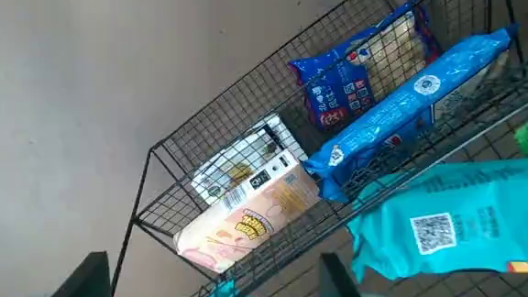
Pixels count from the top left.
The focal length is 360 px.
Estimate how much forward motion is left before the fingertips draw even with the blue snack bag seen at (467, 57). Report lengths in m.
0.181 m
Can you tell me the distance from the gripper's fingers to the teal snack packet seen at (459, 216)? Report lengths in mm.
103 mm
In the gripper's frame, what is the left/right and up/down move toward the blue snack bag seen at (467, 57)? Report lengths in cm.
right: 22.1 cm / up: 10.3 cm
